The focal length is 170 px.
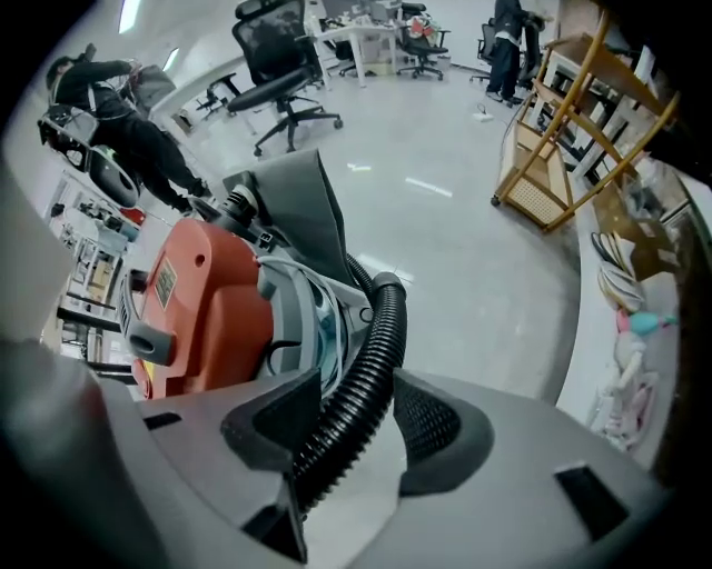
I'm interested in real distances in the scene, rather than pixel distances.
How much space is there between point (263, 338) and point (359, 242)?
0.498 metres

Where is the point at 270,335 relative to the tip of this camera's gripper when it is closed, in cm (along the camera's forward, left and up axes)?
(4.9, 7.7, 0.7)

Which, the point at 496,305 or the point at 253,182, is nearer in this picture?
the point at 253,182

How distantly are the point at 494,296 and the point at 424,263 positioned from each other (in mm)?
253

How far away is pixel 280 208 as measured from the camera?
8.84 inches

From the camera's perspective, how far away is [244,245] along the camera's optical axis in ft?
0.513

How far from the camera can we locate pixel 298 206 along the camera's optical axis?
0.720 ft

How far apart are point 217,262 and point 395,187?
720 mm

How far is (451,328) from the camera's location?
17.74 inches

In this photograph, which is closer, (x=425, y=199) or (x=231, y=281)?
(x=231, y=281)

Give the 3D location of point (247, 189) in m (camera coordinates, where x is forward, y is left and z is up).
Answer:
(0.205, 0.160, 0.148)

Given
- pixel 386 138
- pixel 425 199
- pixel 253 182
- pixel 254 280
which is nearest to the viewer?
pixel 254 280

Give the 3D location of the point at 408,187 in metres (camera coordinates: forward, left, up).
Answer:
(0.625, -0.224, 0.425)

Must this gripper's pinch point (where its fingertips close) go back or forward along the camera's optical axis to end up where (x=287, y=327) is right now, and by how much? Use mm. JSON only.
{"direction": "forward", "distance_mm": 59}

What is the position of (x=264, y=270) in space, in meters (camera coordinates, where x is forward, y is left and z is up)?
(0.162, 0.094, 0.019)

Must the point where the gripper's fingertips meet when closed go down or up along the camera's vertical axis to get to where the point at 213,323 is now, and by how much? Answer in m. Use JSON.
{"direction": "up", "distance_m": 0.025}

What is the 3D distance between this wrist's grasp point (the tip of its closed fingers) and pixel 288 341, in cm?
8.4

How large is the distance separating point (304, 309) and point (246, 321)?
66mm

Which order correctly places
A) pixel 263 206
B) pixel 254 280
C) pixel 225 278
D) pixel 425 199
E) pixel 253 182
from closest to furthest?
pixel 225 278 < pixel 254 280 < pixel 253 182 < pixel 263 206 < pixel 425 199

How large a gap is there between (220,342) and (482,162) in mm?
1124

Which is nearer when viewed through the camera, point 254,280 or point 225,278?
point 225,278

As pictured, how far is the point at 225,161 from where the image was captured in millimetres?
1146

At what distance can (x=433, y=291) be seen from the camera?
1.611ft

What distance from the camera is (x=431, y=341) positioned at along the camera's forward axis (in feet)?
1.482

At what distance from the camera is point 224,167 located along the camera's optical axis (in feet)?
3.611

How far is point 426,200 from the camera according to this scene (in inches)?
23.27

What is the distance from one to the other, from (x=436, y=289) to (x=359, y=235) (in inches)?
12.75
